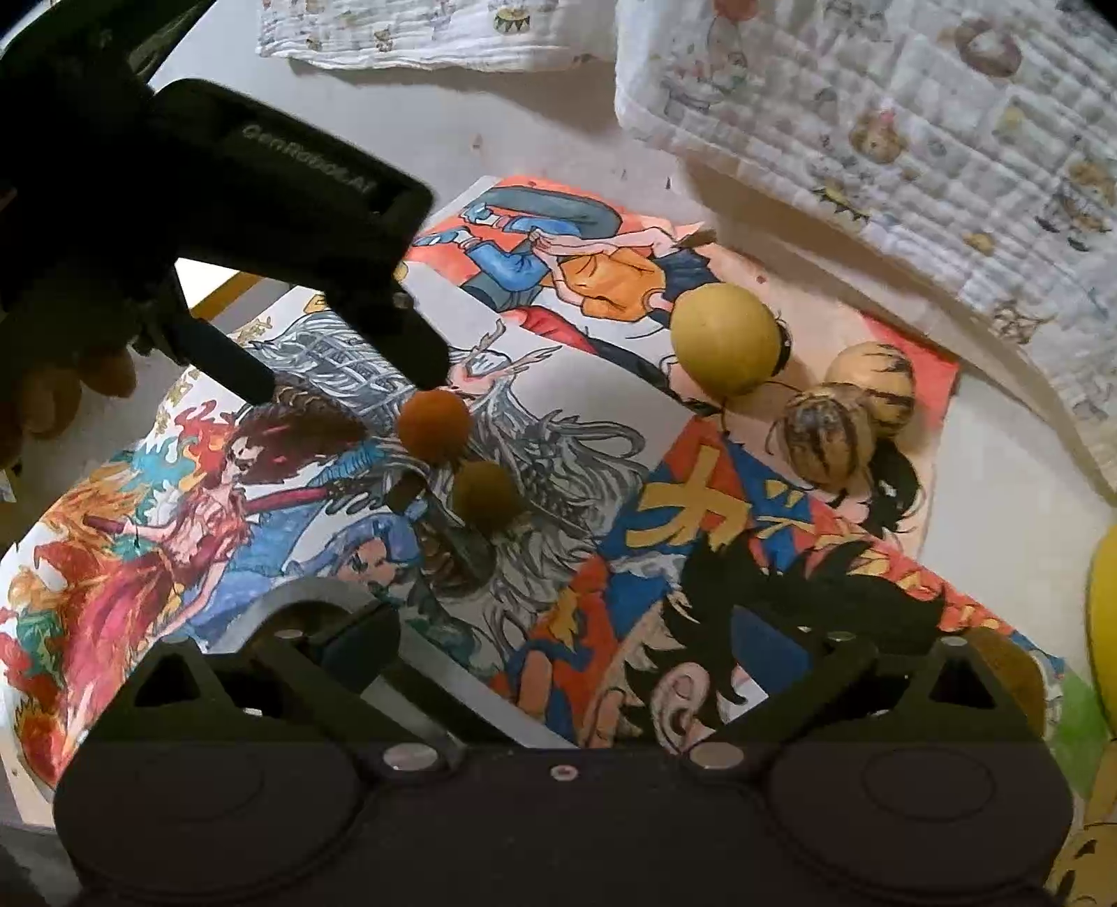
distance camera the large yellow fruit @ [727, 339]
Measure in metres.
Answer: The depth is 0.234 metres.
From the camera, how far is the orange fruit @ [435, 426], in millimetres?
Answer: About 221 millimetres.
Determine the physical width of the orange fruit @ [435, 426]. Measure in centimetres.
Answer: Approximately 3.4 centimetres.
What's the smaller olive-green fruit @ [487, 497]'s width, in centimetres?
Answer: Close to 3.2 centimetres.
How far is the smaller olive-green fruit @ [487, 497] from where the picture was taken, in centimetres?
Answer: About 20.5 centimetres from the camera.
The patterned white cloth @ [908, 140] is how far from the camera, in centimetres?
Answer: Approximately 18.1 centimetres.
